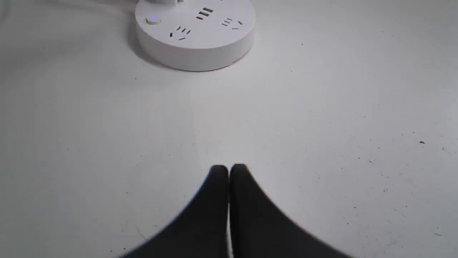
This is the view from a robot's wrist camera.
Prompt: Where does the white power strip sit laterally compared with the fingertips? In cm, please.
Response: 3.4 to the left

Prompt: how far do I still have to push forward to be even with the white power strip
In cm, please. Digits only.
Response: 26.9

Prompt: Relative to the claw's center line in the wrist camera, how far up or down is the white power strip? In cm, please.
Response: 2.7 up

